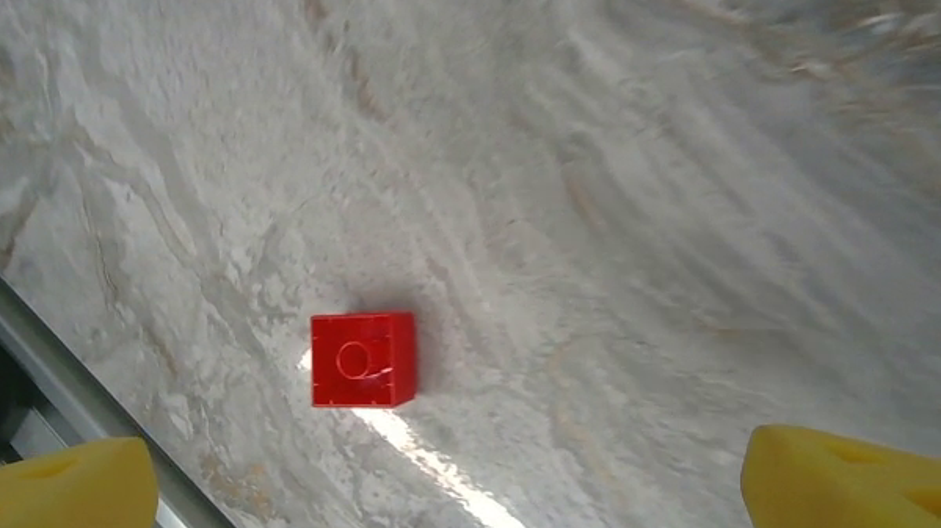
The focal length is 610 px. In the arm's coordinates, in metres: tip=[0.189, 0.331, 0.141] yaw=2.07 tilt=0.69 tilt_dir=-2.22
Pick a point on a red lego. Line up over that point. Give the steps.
Red lego: pixel (364, 350)
Going straight down, the gripper lands at: (563, 392)
Offset right in the picture ≈ -0.066 m
Offset up in the picture ≈ 0.015 m
Picture right, in the arm's axes = (cos(yaw), sin(yaw)) = (cos(2.07), sin(2.07)) = (-0.479, 0.878)
Picture up, in the arm's axes = (-sin(yaw), cos(yaw)) = (-0.878, -0.479)
Move = offset right · picture right + offset up · picture up = -0.066 · (-0.479, 0.878) + 0.015 · (-0.878, -0.479) = (0.018, -0.065) m
New position = tip + move = (0.189, 0.331) + (0.018, -0.065) = (0.207, 0.266) m
Length of the move = √(0.018² + (-0.065)²) = 0.067 m
Lined up to begin with (within 0.02 m)? 0.067 ≥ 0.02, so no
